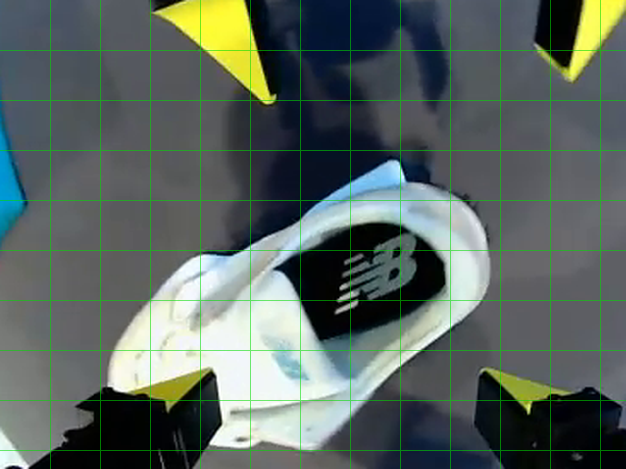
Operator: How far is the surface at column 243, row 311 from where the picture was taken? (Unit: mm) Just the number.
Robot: 149
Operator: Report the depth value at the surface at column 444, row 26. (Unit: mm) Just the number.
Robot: 223
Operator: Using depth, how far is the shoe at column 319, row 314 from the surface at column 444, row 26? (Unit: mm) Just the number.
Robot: 224
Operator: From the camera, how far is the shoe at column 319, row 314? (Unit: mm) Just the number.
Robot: 217
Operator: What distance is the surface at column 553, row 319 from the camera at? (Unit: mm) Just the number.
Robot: 245
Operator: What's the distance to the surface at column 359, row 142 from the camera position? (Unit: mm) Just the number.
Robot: 240
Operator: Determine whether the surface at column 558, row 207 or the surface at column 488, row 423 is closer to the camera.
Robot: surface at column 488, row 423
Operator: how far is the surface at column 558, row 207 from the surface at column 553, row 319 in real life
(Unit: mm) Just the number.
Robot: 94
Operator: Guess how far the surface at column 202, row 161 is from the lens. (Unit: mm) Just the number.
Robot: 250
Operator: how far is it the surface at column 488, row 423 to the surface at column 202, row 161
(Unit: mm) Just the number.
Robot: 236
